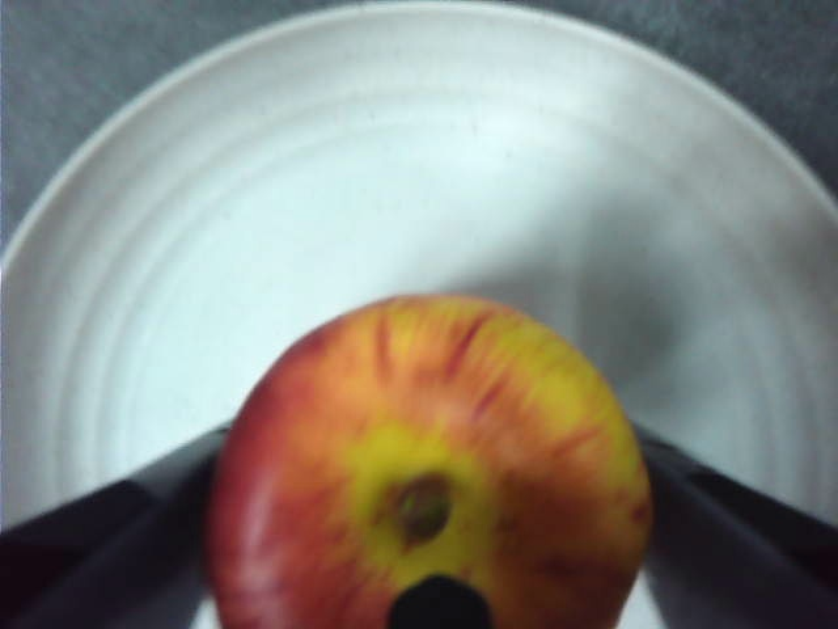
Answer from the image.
Question: Please estimate the fingertips' distance from the apple.
A: 0.111 m
B: 0.052 m
Answer: B

